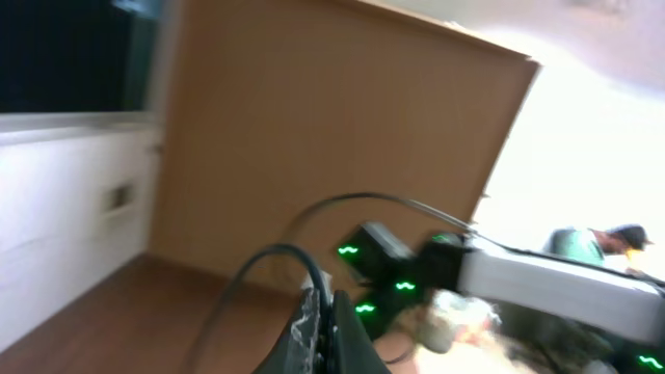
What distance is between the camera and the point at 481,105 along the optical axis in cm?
82.2

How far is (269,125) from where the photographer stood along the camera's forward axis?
86.3 cm

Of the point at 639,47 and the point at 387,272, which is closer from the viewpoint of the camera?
the point at 387,272

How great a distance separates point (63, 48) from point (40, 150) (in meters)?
0.188

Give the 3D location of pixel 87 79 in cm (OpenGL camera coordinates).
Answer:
(-47.2, 20.8, -64.2)

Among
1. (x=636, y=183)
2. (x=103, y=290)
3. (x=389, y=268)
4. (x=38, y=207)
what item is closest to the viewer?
(x=389, y=268)

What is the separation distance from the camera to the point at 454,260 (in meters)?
0.395

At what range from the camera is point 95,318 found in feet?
2.231

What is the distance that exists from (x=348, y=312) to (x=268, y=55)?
2.728 ft

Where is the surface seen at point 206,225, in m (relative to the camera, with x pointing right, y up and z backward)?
(-0.356, -0.107, -0.942)

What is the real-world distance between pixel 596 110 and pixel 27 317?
1863 millimetres

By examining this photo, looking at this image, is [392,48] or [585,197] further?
[585,197]

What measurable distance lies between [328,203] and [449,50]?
1.570 feet

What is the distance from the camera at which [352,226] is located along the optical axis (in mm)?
918

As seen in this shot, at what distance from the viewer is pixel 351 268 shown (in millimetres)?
452

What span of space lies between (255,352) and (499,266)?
0.558 meters

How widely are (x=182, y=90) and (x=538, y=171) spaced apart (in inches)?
54.65

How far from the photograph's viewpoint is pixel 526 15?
4.115 ft

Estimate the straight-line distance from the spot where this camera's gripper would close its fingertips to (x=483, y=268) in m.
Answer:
0.344

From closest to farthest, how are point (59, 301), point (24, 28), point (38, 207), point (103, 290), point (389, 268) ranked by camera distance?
point (389, 268) → point (24, 28) → point (38, 207) → point (59, 301) → point (103, 290)

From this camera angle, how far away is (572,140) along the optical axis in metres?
1.385

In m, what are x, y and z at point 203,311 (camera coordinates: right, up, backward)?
(-0.308, -0.292, -0.794)

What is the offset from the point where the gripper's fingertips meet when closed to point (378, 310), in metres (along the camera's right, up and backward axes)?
(0.059, -0.124, -0.338)

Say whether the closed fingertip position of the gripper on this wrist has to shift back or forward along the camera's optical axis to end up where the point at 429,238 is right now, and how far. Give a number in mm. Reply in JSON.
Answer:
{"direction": "forward", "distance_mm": 321}

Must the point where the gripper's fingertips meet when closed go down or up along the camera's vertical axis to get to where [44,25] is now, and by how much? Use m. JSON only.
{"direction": "up", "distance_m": 0.294}

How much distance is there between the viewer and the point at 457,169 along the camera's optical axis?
86.7cm

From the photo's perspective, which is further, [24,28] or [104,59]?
[104,59]
